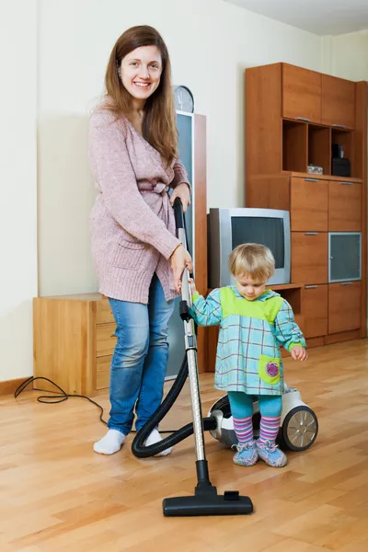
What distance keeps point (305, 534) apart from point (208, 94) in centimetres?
376

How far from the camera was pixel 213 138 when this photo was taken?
5.26 metres

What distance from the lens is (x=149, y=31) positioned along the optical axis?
246cm

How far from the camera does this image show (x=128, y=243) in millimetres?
2529

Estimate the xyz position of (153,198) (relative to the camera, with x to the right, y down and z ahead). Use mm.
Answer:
(-102, -256, 2574)

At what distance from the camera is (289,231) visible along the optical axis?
17.1 ft

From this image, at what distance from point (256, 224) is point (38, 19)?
181 cm

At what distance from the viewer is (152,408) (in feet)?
8.89

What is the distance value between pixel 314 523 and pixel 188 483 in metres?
0.48

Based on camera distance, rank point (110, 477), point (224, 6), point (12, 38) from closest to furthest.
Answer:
point (110, 477), point (12, 38), point (224, 6)

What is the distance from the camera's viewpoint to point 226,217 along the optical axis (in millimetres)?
4691

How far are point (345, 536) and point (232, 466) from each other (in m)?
0.67

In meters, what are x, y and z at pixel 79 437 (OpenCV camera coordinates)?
(-0.39, 0.61, 2.95)

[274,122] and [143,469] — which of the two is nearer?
[143,469]

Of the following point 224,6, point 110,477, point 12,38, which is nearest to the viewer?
point 110,477

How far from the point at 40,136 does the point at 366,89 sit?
2953mm

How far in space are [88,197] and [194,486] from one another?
233 cm

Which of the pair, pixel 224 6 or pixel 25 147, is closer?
pixel 25 147

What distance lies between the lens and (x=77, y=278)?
429 centimetres

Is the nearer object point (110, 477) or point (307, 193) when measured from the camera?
point (110, 477)

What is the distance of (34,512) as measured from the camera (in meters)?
2.10

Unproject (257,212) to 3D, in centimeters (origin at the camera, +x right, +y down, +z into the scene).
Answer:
(46, -40, 491)

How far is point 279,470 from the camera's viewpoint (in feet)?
8.13
